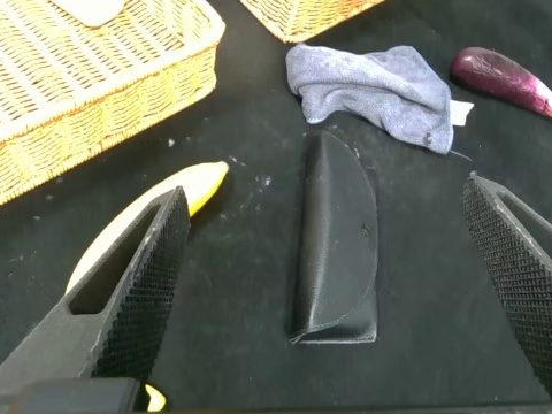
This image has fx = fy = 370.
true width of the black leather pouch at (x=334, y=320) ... 63 mm
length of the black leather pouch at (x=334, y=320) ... 169 mm
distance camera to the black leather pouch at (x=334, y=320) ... 262 mm
